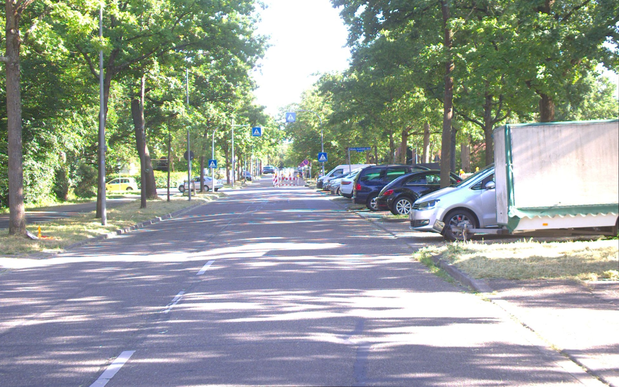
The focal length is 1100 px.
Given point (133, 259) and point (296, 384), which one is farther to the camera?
point (133, 259)

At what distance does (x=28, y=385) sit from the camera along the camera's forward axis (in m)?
8.46

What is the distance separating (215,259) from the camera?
68.5ft

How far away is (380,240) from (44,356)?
15.6 m

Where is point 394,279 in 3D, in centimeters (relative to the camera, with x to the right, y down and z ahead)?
(126, 129, 1593)

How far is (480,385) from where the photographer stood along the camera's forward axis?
8.17 meters

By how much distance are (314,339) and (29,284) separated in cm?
827

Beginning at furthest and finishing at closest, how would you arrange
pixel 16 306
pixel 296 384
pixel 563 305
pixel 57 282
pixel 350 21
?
1. pixel 350 21
2. pixel 57 282
3. pixel 16 306
4. pixel 563 305
5. pixel 296 384

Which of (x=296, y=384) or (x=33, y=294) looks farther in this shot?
(x=33, y=294)

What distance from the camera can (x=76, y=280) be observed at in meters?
17.7

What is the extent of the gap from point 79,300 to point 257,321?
395 cm

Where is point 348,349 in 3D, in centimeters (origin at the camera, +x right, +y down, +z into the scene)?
(37, 141, 976)

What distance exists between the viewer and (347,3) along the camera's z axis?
106ft

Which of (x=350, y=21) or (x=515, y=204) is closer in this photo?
(x=515, y=204)

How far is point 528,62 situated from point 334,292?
17518 millimetres

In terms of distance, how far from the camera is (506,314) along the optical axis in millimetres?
12085

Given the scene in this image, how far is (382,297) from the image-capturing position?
13.7m

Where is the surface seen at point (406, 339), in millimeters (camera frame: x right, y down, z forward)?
(933, 1398, 10382)

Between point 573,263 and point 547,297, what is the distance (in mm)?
2824

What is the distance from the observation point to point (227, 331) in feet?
35.9

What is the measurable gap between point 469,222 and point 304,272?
4.61m

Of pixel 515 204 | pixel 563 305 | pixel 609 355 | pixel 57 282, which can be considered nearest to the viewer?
pixel 609 355

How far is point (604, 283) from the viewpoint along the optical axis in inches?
553
